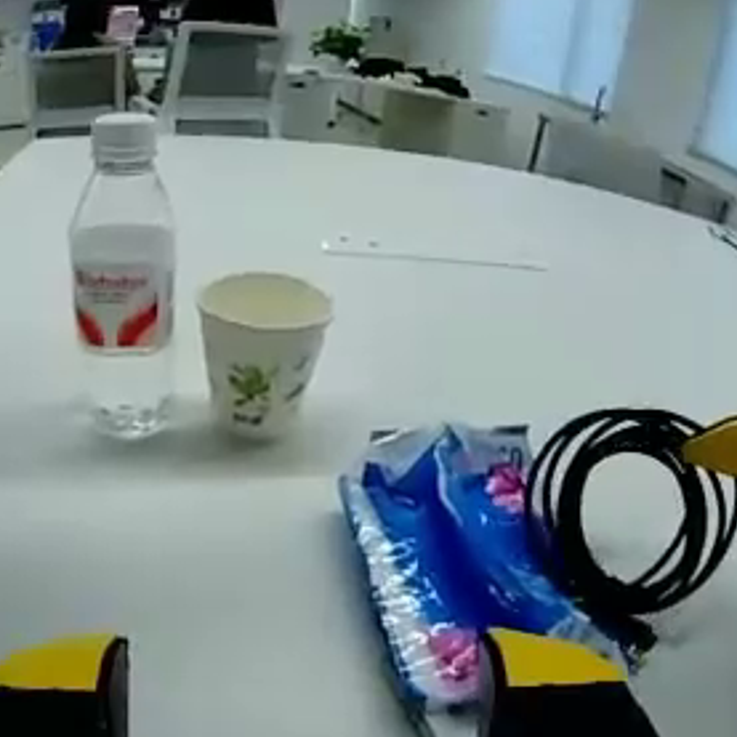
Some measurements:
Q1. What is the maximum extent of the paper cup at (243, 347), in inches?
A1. 3.7 inches

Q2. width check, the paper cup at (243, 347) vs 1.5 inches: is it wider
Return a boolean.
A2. True

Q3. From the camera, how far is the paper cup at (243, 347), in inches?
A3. 11.3 inches

